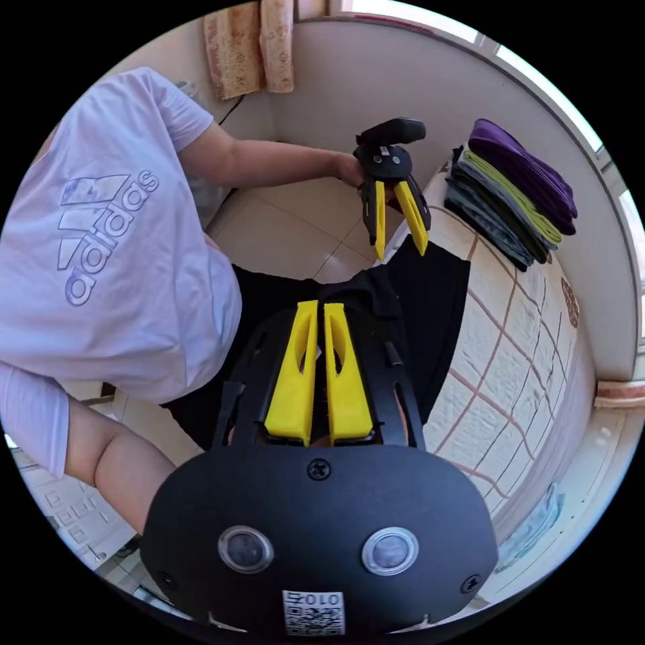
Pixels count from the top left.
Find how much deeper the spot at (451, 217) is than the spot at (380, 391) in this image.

Relative to the camera, the spot at (451, 217) is deeper than the spot at (380, 391) by 331 millimeters.

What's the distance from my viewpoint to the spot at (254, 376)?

In camera coordinates, the spot at (254, 376) has a depth of 76 millimeters.

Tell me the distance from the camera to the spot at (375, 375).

The scene depth at the spot at (375, 375) is 76 millimeters.

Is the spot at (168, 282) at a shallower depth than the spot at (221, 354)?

yep

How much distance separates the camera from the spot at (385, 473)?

The distance between the lens and the spot at (385, 473) is 43 millimeters.

